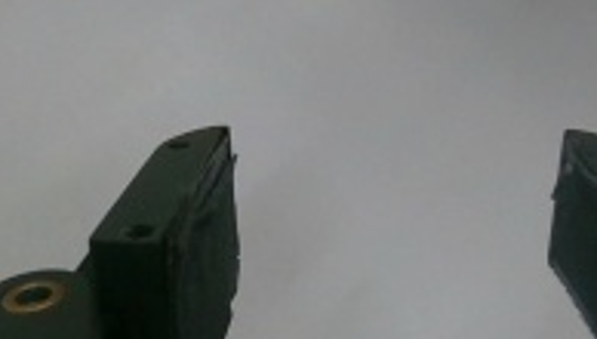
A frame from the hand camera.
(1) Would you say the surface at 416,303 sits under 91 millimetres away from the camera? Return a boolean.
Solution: False
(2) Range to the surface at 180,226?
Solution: About 84 millimetres
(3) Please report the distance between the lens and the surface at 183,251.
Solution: About 83 millimetres
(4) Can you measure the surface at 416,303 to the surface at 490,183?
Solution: About 54 millimetres
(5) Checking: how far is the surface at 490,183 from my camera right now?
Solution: About 216 millimetres
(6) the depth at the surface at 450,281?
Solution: About 193 millimetres
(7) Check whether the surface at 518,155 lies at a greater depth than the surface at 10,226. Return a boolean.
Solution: True
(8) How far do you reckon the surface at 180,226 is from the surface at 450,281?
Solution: About 127 millimetres
